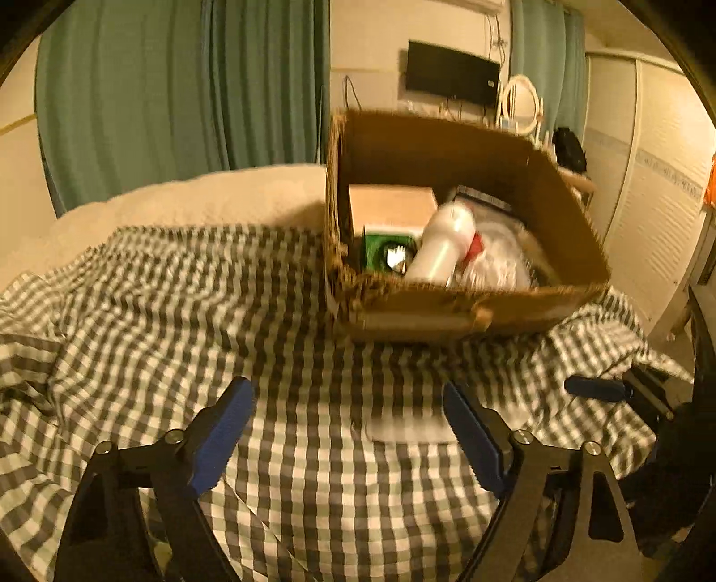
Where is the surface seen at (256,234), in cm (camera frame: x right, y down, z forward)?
(-11.0, -8.7, 31.5)

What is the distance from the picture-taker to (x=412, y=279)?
0.181 meters

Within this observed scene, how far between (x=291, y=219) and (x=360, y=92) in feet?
6.014

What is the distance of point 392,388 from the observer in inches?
9.32

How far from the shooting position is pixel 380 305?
0.537 feet

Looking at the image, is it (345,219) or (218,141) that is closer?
(345,219)

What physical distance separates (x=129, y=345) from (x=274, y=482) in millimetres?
175

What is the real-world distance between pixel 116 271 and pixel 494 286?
1.331 feet

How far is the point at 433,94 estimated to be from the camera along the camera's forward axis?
143.6cm

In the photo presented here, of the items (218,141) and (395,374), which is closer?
(395,374)

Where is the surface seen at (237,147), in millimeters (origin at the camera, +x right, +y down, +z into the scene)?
(-859, -1240, 1779)

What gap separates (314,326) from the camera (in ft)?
0.881

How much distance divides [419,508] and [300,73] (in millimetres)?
2241

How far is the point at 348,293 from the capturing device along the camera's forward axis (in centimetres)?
15.4

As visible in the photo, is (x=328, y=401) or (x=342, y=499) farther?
(x=328, y=401)

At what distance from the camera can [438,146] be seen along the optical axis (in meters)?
0.276

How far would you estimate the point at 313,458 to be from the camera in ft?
0.629

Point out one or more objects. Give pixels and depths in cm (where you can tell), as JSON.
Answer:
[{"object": "checked cloth", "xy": [201, 313], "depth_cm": 23.7}, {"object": "tan box", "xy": [391, 206], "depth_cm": 27.5}, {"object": "white bottle", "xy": [441, 250], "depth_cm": 19.1}, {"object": "cream blanket", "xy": [201, 197], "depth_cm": 39.9}, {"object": "open cardboard box", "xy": [470, 313], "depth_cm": 15.7}, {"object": "white wardrobe", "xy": [648, 178]}]
